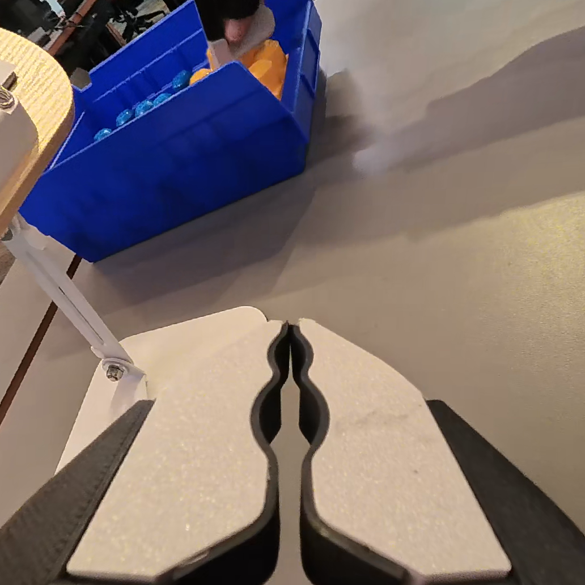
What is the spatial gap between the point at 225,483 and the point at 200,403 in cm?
2.2

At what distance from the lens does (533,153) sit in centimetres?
28.4

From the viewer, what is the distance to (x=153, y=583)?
0.185 ft

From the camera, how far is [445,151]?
12.84 inches

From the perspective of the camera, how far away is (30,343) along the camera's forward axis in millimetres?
471

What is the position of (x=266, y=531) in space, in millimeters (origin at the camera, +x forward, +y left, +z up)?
(65, 4, -38)

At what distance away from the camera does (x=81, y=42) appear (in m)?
2.52

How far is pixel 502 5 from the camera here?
0.40 meters

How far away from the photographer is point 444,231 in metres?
0.28

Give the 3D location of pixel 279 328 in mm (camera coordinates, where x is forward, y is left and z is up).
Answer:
(119, 3, -11)

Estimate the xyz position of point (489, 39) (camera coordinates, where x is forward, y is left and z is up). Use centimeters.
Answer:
(38.1, -14.9, 18.4)

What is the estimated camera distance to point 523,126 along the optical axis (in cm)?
30.4

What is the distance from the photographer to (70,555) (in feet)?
0.20
